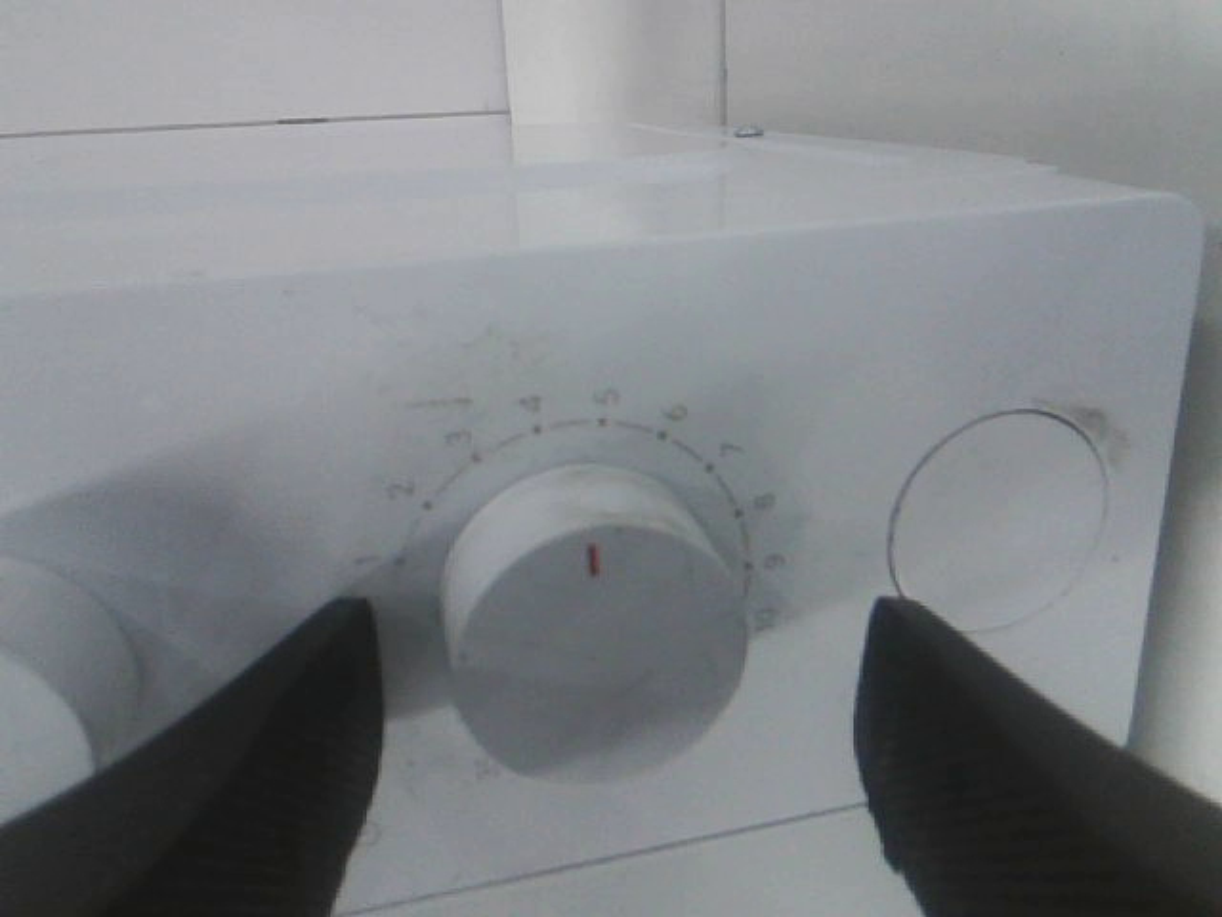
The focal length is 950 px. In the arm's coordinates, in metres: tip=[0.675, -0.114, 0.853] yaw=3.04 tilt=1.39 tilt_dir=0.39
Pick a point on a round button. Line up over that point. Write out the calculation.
Round button: at (1003, 514)
Going straight down, the gripper lands at: (624, 667)
Offset right in the image ≈ -0.013 m, ignoring height (the point only appears right of the landing spot because of the viewpoint)
Offset up in the image ≈ -0.001 m
Image right, in the arm's axes = (cos(yaw), sin(yaw)) = (cos(3.04), sin(3.04)) = (-0.995, 0.101)
Image up, in the arm's axes = (-sin(yaw), cos(yaw)) = (-0.101, -0.995)
Move = offset right × image right + offset up × image up = -0.013 × (-0.995, 0.101) + (-0.001) × (-0.101, -0.995) = (0.013, 0.000) m
Target = tip + move = (0.675, -0.114) + (0.013, 0.000) = (0.688, -0.114) m
Length of the move = √(0.013² + 0.000²) = 0.013 m
Lined up before moving (within 0.02 m)? 0.013 < 0.02, so yes
